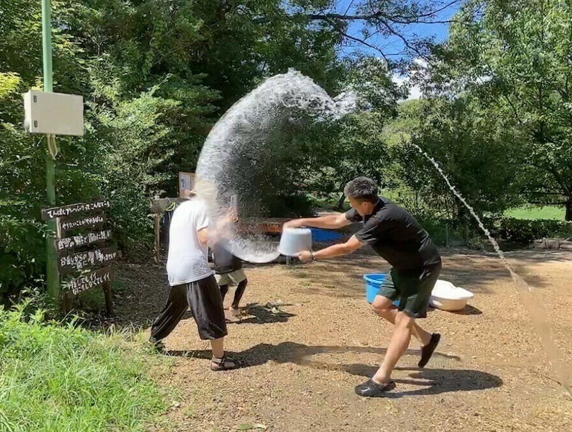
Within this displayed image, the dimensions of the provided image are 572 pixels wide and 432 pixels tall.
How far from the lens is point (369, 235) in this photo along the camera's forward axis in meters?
3.55

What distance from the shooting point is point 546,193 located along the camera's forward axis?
18.0 meters

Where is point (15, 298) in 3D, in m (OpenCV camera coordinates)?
(-2.57, 0.78, 4.76)

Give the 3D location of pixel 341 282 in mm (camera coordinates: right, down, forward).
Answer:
(899, 1069, 8027)

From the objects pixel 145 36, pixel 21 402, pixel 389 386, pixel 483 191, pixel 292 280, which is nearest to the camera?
pixel 21 402

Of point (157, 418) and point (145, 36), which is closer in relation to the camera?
point (157, 418)

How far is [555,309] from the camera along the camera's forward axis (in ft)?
20.8

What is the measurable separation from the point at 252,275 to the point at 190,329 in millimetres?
3168

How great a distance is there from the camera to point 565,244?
13.0m

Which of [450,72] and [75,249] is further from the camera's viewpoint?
[450,72]

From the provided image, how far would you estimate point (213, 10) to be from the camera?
1076 centimetres

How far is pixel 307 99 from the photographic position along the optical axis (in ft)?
27.7

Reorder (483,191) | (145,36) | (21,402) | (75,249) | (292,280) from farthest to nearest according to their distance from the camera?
1. (483,191)
2. (145,36)
3. (292,280)
4. (75,249)
5. (21,402)

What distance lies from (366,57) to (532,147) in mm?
5989

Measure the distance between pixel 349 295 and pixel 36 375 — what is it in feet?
15.1

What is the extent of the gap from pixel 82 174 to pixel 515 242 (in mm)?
14176

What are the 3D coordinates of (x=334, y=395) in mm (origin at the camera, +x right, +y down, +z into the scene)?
(348, 1297, 3606)

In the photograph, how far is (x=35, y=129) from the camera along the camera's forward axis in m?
4.34

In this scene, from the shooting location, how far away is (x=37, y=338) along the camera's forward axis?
3694 mm

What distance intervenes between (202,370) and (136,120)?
520cm

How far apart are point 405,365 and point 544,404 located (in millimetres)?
1116

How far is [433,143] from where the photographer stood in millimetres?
14529

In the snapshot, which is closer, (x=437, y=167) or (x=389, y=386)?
(x=389, y=386)
